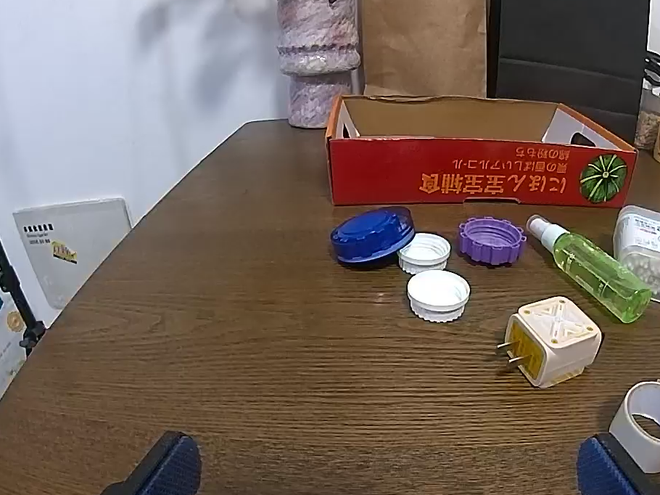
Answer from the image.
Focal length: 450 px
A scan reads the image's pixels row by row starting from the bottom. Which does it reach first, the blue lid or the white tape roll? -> The white tape roll.
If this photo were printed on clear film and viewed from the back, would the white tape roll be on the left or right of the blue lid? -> Left.
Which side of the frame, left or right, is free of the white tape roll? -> Left.
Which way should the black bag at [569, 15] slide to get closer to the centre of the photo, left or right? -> Left.
